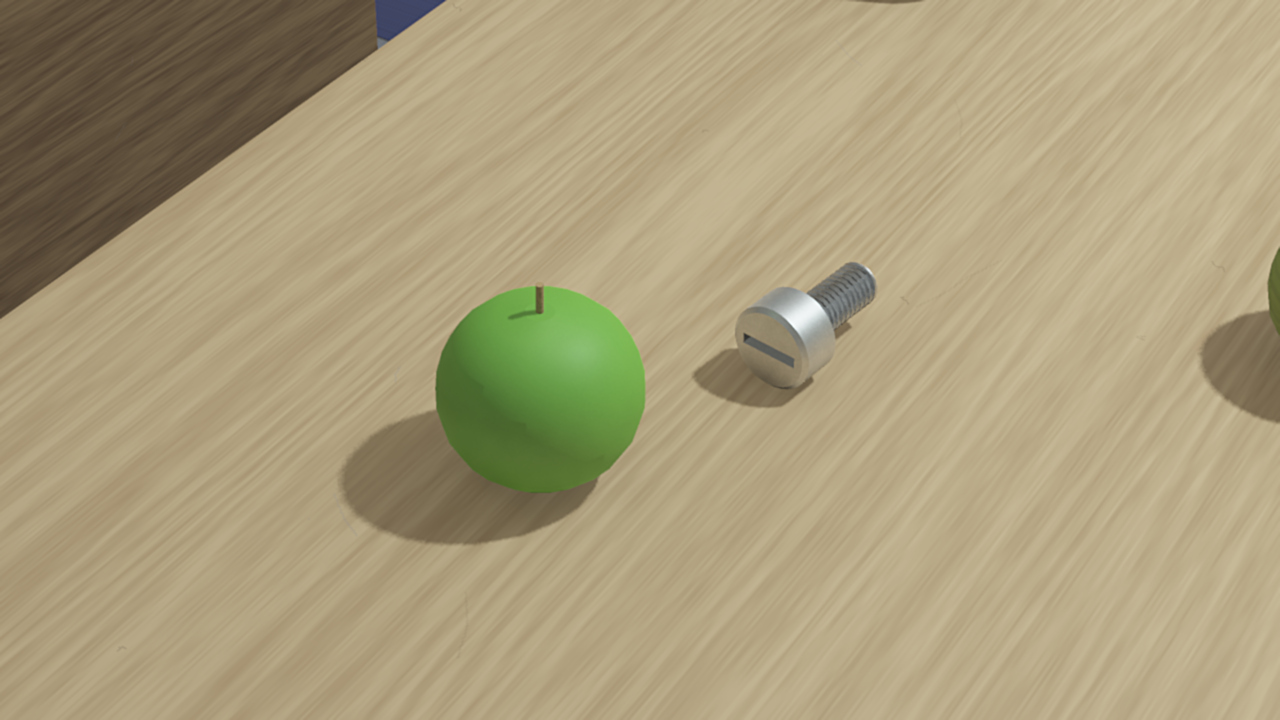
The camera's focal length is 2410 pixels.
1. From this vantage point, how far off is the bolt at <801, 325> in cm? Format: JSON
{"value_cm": 77.2}
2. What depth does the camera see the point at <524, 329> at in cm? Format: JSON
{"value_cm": 71.7}
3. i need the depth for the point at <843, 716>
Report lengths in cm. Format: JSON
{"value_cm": 67.5}
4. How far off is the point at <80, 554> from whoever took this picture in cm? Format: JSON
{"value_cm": 72.2}
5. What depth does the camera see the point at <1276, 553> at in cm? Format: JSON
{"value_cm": 73.2}
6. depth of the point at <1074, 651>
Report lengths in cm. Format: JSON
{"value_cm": 69.7}
